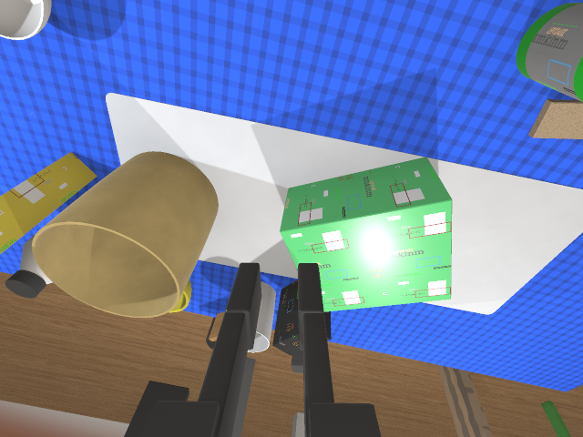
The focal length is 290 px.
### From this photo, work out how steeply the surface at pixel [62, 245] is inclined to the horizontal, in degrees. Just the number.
90

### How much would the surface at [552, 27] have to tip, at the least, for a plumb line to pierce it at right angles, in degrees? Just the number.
90

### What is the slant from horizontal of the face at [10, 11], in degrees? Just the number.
49

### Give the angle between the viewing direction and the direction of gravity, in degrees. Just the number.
39

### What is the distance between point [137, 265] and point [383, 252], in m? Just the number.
0.30

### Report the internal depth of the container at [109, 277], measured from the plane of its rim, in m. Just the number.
0.13

